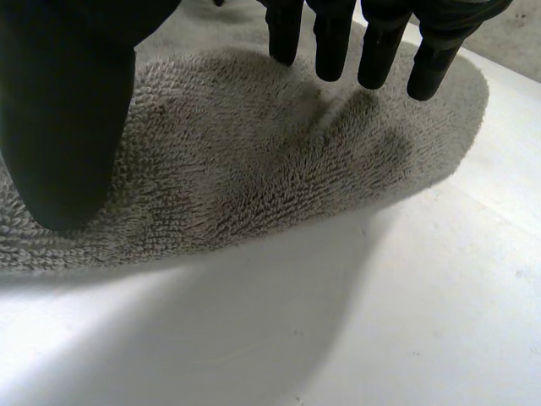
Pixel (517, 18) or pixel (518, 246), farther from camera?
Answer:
pixel (517, 18)
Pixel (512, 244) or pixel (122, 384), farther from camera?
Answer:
pixel (512, 244)
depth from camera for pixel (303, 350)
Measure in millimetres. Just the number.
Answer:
118
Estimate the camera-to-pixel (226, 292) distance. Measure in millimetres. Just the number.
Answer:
128
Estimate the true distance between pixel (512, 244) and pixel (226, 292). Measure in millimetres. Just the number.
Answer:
176
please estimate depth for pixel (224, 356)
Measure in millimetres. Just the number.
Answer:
112
